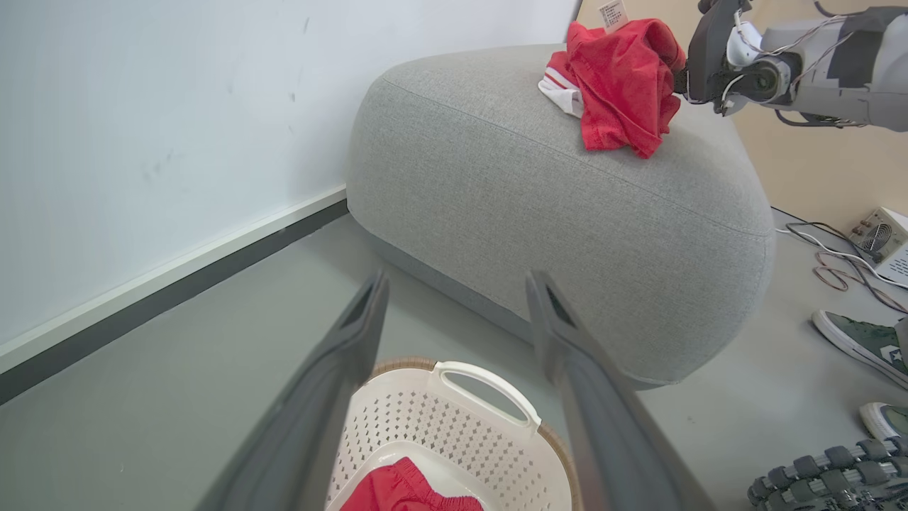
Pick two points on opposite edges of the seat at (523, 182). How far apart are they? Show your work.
Actual size ≈ 51.6 cm
Edges: (358, 110), (765, 289)
Apparent size = √((765 - 358)² + (289 - 110)²) = 445 px
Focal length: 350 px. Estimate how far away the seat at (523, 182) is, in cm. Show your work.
Distance from the camera = focal length · actual size / apparent size = 350 · 51.6 / 445 = 40.6 cm
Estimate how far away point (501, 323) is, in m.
0.504
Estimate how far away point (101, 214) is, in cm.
35.1
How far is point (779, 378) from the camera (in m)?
0.634
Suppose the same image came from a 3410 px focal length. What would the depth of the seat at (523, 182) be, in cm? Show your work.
Distance from the camera = focal length · actual size / apparent size = 3410 · 51.6 / 445 = 395.4 cm
